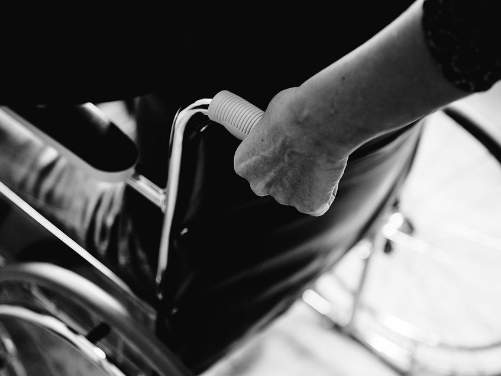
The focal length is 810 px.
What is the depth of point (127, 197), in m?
1.082
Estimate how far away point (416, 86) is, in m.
0.665
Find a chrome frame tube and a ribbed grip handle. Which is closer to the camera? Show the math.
Chrome frame tube: pixel (175, 182), depth ≈ 88.3 cm
Ribbed grip handle: pixel (233, 113), depth ≈ 76.2 cm
Comparison: 76.2 < 88.3
Closer to the camera: ribbed grip handle
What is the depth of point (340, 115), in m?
0.698
